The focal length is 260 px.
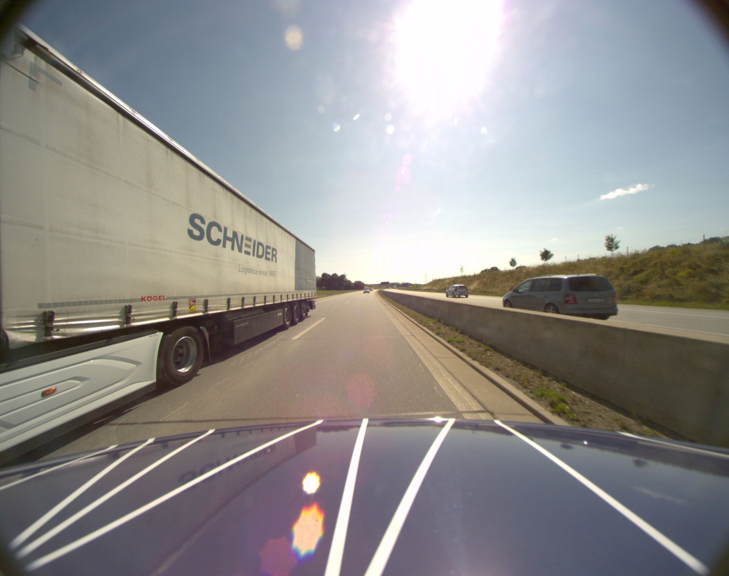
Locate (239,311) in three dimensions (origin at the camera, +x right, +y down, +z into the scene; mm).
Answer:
(-3063, 494, 6192)

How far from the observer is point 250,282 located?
6.75 m

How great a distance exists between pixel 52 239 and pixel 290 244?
8263 mm

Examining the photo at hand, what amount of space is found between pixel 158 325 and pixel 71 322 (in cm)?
114

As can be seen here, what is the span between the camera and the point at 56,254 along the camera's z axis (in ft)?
8.47

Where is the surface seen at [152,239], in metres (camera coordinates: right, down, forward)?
(-3.10, -0.74, 3.72)

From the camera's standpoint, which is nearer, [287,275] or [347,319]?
[287,275]

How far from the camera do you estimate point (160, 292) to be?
3841 millimetres

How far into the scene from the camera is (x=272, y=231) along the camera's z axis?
8.61 meters

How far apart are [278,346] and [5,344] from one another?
549 centimetres

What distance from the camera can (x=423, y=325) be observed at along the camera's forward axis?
33.9 feet

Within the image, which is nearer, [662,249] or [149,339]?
[149,339]

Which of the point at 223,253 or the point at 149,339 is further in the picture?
the point at 223,253

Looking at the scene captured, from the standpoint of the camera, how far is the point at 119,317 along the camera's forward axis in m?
3.21

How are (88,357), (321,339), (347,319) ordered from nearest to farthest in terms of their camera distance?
(88,357)
(321,339)
(347,319)

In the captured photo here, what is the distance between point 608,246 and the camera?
29925mm

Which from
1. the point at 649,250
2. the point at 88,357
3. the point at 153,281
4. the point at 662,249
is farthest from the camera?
the point at 649,250

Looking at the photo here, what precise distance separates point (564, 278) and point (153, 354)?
3424 cm

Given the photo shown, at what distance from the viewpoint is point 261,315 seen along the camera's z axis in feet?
27.5

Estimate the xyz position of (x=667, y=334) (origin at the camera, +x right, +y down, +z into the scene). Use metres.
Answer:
(6.30, 0.91, 5.35)

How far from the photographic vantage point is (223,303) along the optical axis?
219 inches

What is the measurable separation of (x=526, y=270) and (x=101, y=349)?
42.0 m

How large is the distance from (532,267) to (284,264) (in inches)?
1484
